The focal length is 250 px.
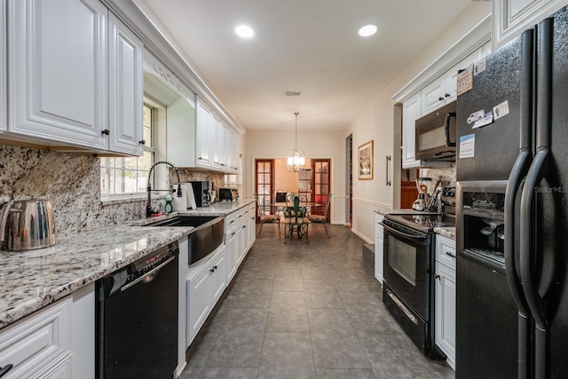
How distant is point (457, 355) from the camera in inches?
49.8

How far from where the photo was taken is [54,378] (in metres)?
0.70

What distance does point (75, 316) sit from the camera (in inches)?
30.7

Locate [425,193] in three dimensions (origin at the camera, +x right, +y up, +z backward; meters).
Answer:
(1.56, -0.05, -2.74)

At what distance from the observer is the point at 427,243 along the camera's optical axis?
5.59 ft

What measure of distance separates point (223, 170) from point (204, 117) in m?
1.13

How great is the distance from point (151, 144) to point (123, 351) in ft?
7.49

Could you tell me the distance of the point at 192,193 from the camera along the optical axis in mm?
2967

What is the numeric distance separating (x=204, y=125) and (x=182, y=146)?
16.5 inches

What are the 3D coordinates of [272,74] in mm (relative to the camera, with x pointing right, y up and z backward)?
(-175, 1688, -3631)

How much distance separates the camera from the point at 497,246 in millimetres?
1146

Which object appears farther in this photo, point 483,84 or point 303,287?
point 303,287

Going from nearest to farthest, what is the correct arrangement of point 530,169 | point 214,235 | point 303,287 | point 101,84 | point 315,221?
point 530,169
point 101,84
point 214,235
point 303,287
point 315,221

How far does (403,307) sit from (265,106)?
434 cm

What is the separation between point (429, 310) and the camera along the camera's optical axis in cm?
170

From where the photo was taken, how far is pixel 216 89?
4.20 meters

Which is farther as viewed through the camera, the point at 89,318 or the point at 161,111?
the point at 161,111

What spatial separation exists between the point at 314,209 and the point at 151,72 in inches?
259

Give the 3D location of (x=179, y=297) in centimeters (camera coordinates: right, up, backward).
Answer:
(-63, -65, -150)

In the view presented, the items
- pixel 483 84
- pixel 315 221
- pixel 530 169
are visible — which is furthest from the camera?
pixel 315 221

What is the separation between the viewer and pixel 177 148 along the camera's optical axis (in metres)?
2.80

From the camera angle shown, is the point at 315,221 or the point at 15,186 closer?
the point at 15,186

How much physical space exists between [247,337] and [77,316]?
1403mm
